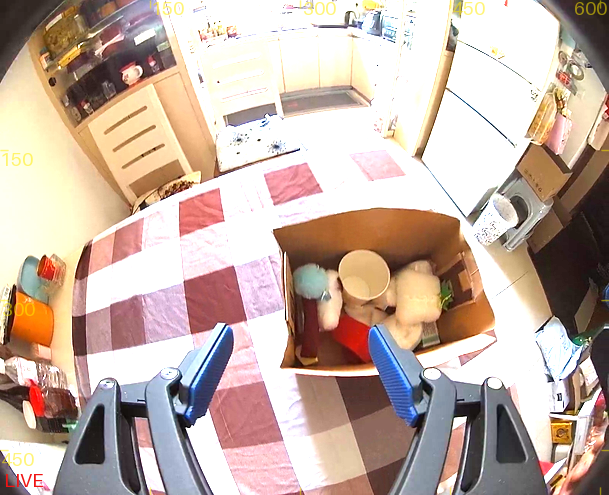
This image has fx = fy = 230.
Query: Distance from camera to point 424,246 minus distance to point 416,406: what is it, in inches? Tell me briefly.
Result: Around 9.0 in deeper.
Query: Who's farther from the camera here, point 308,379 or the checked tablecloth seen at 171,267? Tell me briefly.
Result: The checked tablecloth seen at 171,267 is further away.
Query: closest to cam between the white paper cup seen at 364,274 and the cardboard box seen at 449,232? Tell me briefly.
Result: The cardboard box, by the look of it.
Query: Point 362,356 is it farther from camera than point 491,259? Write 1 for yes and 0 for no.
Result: 0
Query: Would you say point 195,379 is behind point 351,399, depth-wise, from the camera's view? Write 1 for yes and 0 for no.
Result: 0
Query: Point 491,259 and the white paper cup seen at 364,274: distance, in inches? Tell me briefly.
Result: Looks like 54.6 in.
